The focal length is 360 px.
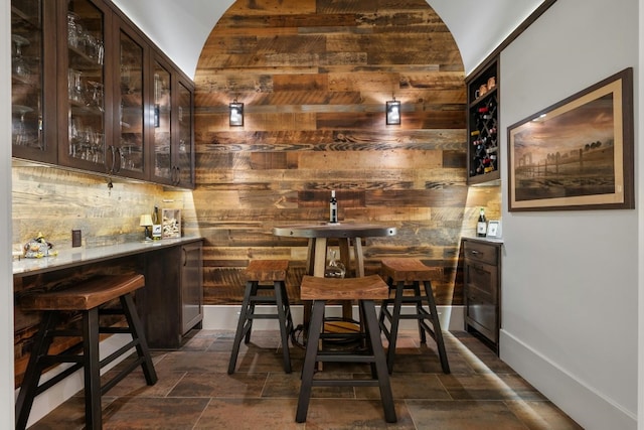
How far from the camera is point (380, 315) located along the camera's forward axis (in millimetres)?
2902

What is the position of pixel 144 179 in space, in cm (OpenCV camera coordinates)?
(-130, -26, 261)

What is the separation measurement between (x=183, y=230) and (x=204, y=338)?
1.07m

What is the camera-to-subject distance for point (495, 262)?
2783mm

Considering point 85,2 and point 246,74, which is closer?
point 85,2

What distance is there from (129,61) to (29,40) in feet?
2.82

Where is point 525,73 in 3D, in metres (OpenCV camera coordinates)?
(1.42, -0.99, 2.48)

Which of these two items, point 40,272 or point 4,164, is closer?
point 4,164

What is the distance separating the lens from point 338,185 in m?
3.48

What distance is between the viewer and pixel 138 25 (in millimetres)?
2566

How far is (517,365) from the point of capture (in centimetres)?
249

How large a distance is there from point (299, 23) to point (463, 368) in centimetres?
335

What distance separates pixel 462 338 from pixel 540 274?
3.91 ft

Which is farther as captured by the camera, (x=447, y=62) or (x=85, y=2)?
(x=447, y=62)

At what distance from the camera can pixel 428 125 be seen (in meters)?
3.49

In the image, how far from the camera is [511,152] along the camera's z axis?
265 cm

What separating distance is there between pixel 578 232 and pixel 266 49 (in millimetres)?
3024

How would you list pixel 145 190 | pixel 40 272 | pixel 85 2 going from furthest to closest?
pixel 145 190 → pixel 85 2 → pixel 40 272

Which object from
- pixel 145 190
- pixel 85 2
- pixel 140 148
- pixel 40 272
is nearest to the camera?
pixel 40 272

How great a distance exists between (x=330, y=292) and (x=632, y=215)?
4.73 feet

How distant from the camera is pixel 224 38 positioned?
3500mm

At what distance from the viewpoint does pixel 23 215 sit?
1923 millimetres

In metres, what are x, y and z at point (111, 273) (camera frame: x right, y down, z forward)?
(-1.58, 0.44, 2.67)
